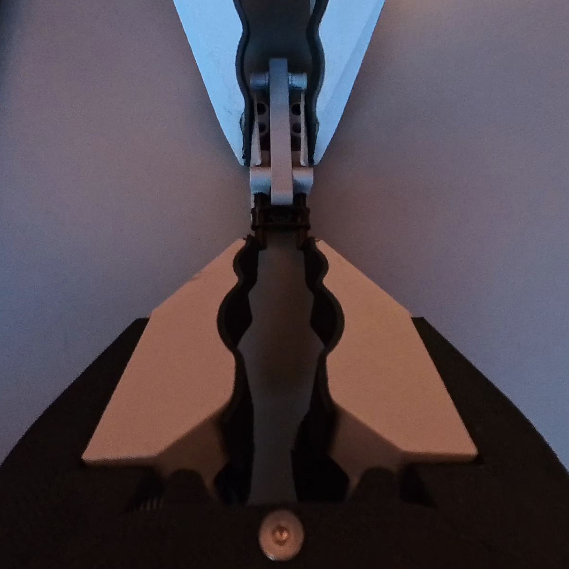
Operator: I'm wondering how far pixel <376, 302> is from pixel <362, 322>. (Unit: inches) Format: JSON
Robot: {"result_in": 0.4}
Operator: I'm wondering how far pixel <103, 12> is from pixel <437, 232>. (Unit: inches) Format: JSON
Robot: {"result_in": 7.2}
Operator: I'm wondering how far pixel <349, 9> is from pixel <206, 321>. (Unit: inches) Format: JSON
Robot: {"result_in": 4.6}
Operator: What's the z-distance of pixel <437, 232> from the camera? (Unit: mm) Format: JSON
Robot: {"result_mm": 163}
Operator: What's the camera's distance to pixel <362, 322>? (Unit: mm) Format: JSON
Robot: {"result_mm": 92}
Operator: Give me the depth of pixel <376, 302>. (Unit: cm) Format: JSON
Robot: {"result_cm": 9.9}
